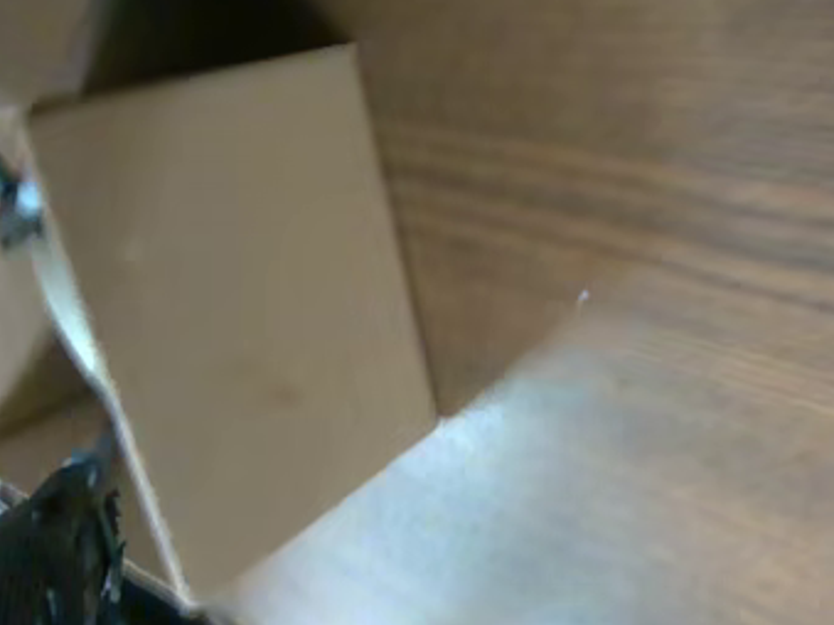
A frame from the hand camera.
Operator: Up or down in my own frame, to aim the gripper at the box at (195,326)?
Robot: down
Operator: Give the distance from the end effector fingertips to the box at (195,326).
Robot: 0.135 m
